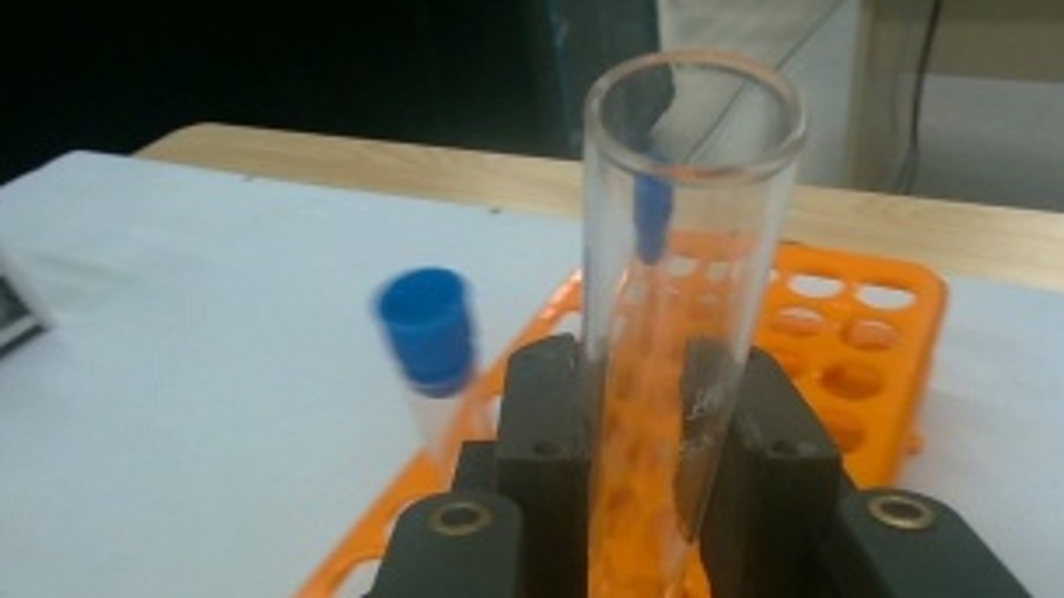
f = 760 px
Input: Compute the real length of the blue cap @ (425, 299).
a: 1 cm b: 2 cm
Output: b
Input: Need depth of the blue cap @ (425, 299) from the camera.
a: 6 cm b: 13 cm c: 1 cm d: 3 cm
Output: b
